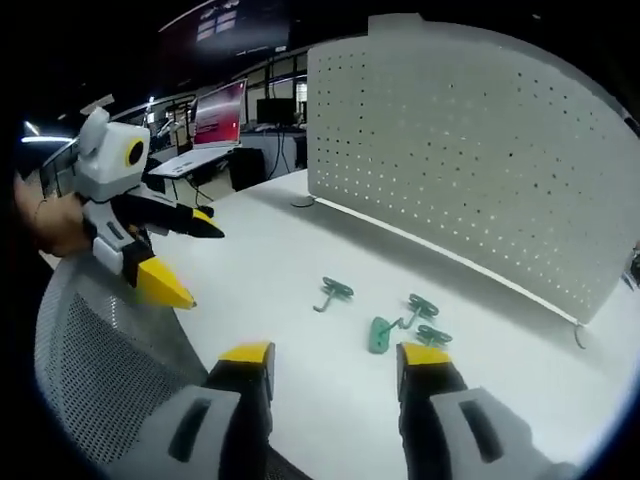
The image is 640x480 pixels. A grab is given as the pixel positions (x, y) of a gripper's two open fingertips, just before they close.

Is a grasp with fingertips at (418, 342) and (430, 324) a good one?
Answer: Yes

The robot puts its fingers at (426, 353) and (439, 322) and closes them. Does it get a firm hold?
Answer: Yes

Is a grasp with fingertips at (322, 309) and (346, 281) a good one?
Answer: Yes

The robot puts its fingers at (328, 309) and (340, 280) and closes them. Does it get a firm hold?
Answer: Yes

